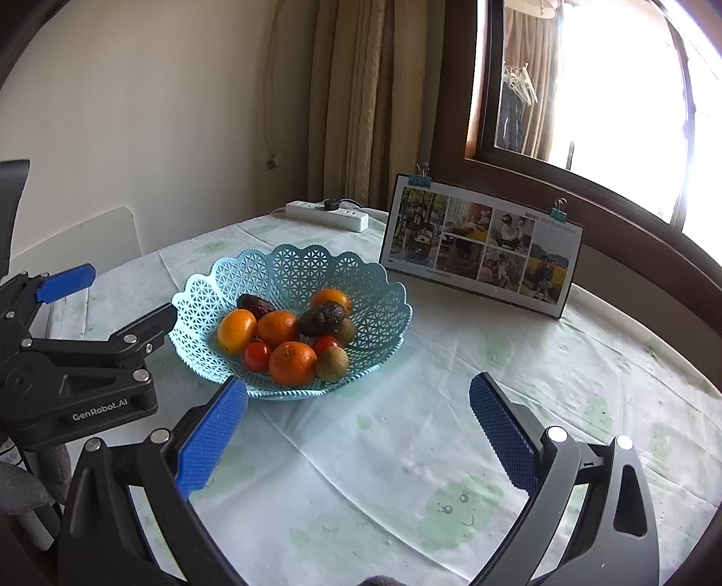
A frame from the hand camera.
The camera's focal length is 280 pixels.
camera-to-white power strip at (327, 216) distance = 546 mm.
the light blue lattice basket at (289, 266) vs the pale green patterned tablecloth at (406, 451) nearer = The pale green patterned tablecloth.
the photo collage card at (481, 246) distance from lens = 360 mm.
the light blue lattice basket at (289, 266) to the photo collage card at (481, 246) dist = 260 mm.
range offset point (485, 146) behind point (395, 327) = 506 mm.
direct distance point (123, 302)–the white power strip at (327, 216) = 411 mm.
